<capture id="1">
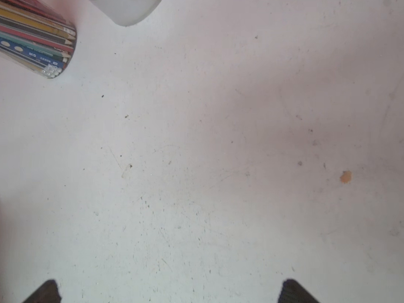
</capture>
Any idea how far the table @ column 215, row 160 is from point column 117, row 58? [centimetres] About 17.5 cm, straight-line.
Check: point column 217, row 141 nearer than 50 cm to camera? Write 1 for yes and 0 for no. 1
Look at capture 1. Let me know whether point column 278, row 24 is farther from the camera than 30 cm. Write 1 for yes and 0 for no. 0
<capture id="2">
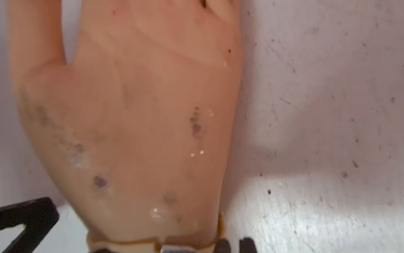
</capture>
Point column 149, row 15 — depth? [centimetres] 10.7 cm or so.
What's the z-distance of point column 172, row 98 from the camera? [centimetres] Close to 10.8 cm.
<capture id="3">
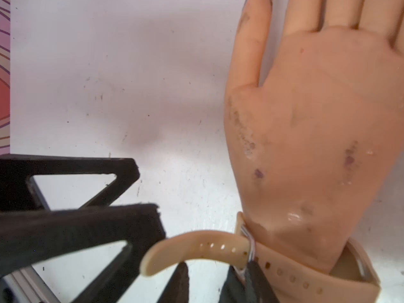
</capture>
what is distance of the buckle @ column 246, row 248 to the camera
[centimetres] Approximately 9.5 cm.
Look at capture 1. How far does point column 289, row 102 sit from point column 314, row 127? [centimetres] It's about 2.5 cm.
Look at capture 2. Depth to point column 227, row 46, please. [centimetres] Roughly 11.0 cm.
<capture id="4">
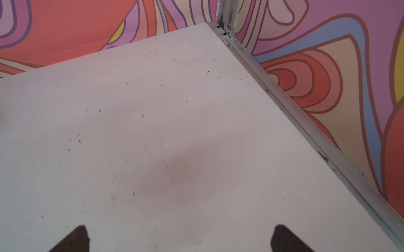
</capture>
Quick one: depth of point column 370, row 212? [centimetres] Looks like 24.8 cm.
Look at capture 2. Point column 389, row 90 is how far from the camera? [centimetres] I'd estimate 10.2 cm.
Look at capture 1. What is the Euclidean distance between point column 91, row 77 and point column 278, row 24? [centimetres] That's roughly 22.3 cm.
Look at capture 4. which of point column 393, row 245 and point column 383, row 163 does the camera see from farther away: Probably point column 383, row 163.
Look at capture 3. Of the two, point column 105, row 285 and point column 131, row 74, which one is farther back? I think point column 131, row 74.
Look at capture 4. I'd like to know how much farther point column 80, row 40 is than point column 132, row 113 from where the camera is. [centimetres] Depth difference is 6.4 cm.
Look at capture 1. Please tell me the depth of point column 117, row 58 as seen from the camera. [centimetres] Maybe 28.7 cm.
